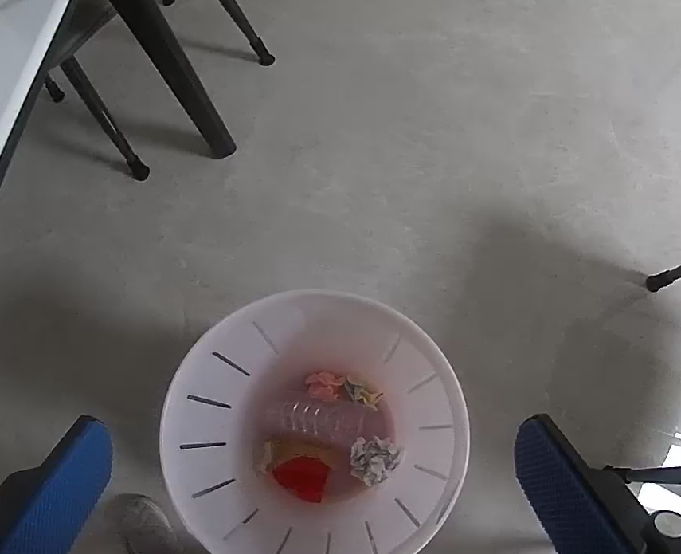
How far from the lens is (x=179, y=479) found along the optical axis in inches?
14.68

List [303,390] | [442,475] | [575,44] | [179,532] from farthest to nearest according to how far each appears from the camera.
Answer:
1. [575,44]
2. [179,532]
3. [303,390]
4. [442,475]

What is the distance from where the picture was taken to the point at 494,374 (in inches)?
35.26

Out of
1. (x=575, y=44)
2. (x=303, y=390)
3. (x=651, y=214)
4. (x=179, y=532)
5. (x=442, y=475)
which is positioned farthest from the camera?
(x=575, y=44)

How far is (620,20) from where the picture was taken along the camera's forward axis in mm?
1181

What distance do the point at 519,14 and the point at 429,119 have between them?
0.496 metres

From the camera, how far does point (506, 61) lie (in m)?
1.119

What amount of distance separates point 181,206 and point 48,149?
453 millimetres

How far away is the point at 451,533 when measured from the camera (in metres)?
0.810

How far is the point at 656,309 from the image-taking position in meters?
0.923

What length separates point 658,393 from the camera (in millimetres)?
871

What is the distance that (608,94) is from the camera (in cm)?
109.2

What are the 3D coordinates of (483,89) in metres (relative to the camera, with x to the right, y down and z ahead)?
(0.349, -0.449, 1.092)

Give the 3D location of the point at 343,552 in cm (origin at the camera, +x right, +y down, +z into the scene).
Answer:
(0.6, 24.8, 39.7)

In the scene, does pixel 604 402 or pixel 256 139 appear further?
pixel 256 139

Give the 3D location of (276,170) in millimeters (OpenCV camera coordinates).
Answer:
(-135, -229, 1034)

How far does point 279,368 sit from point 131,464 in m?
0.530

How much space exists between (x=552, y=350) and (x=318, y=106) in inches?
28.87

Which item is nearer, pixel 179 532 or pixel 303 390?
pixel 303 390

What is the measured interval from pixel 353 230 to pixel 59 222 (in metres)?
0.684

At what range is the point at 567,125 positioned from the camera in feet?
3.479

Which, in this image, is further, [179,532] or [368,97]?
[368,97]

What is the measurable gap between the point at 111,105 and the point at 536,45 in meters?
1.127
